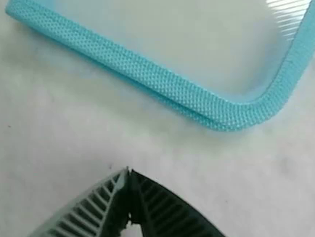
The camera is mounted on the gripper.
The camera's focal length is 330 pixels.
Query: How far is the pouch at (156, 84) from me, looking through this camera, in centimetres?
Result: 14.7 centimetres
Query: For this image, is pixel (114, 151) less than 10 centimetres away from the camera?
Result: No
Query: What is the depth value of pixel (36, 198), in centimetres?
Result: 15.1 centimetres
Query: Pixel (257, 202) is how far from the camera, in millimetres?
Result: 138 millimetres
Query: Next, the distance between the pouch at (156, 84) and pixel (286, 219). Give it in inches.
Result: 3.1 inches
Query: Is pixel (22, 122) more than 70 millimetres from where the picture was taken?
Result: Yes
